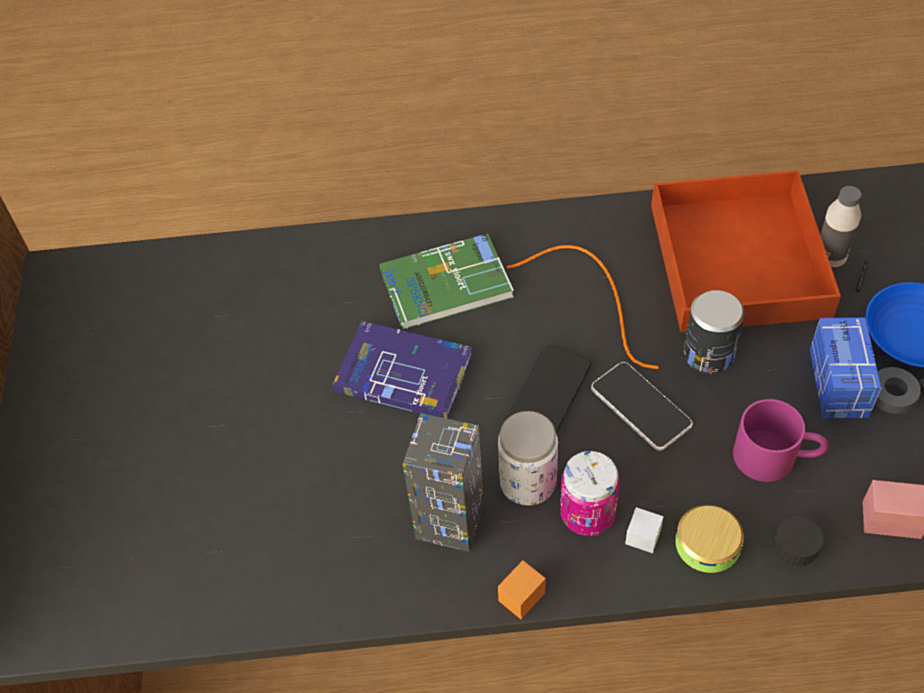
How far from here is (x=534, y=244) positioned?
1.897m

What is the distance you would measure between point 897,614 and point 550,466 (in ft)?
3.799

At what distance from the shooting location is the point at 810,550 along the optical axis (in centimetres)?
154.1

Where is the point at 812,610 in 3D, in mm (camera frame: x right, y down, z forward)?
(697, 525, 2379)

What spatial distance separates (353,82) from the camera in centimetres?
334.1

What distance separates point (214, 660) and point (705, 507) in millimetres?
668

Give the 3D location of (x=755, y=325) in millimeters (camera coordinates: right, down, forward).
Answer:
(438, -32, 1786)

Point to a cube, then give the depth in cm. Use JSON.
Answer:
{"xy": [644, 530], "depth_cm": 155.8}

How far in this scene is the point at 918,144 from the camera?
3.101m

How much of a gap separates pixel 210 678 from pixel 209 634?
0.878m

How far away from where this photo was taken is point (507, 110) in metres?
3.247

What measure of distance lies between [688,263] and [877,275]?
28.7cm

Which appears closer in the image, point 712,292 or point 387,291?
point 712,292

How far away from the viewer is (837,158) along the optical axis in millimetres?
3087

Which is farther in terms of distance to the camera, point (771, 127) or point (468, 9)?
point (468, 9)

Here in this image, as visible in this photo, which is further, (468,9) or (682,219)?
(468,9)

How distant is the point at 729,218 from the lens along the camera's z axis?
1.906 metres

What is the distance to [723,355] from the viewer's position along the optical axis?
1699mm
